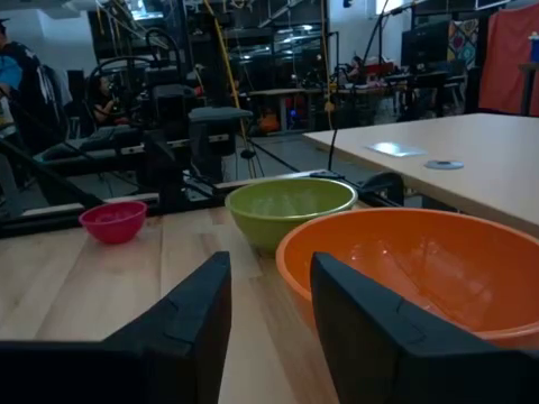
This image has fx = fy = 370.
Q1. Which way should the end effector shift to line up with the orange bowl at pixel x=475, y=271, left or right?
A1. right

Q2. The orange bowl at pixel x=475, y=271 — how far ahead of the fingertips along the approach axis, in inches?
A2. 7.4 inches

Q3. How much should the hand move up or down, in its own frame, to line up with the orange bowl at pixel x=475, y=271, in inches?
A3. 4.5 inches down

